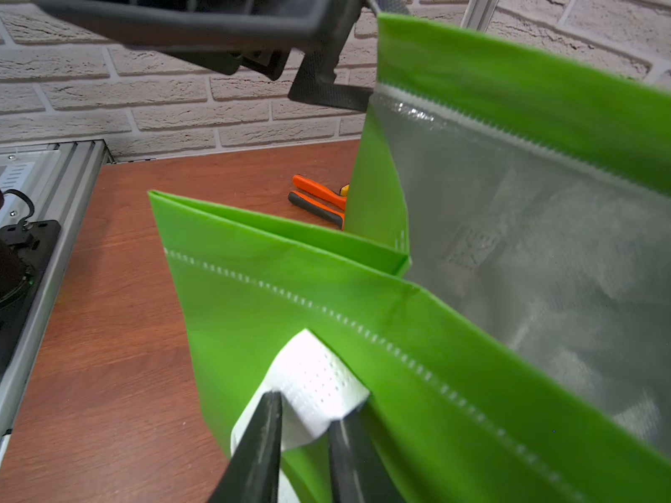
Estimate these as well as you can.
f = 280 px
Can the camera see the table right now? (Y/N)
Y
